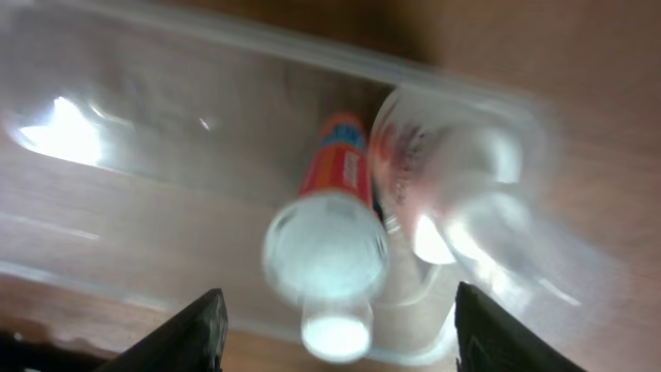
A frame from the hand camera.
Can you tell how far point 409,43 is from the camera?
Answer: 19.8cm.
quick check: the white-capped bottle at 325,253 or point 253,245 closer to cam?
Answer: The white-capped bottle at 325,253.
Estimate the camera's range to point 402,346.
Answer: 29.8cm.
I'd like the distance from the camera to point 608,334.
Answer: 27.2cm.
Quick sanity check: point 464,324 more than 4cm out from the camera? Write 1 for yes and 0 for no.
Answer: 1
